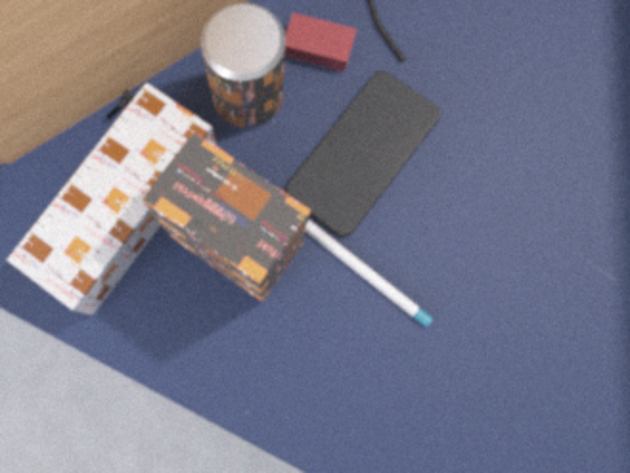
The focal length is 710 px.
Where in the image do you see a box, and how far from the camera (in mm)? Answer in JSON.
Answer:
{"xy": [106, 203], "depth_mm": 564}

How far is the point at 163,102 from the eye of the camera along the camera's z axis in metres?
0.582

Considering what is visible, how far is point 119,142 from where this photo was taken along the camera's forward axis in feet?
1.882

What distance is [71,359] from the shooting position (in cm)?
149.9

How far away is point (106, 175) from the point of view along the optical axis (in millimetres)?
568

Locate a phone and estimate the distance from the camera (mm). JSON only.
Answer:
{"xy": [362, 152], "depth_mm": 645}

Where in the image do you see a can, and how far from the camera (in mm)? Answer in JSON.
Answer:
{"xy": [246, 64], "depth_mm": 533}

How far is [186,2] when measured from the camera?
57.4 cm

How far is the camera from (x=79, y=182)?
56.6cm
